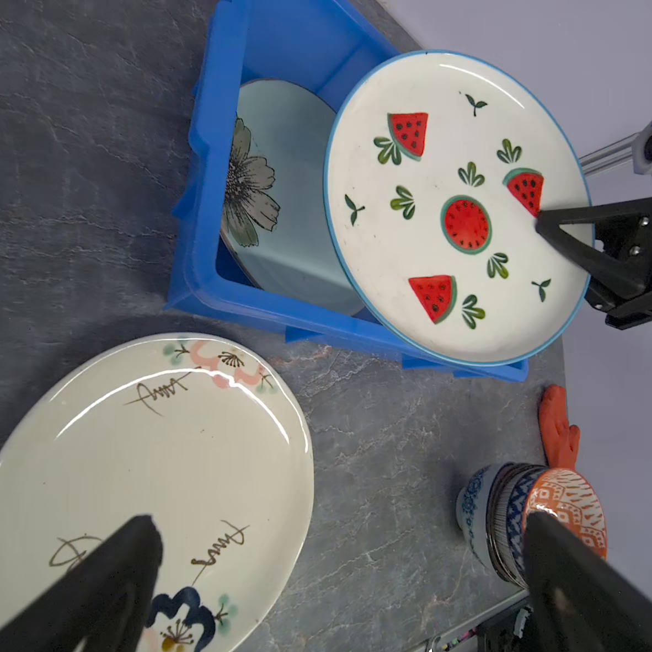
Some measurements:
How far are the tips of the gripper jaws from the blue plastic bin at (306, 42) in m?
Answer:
0.342
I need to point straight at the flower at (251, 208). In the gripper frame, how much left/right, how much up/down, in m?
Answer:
left 0.062 and up 0.032
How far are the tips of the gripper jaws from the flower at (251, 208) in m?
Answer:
0.253
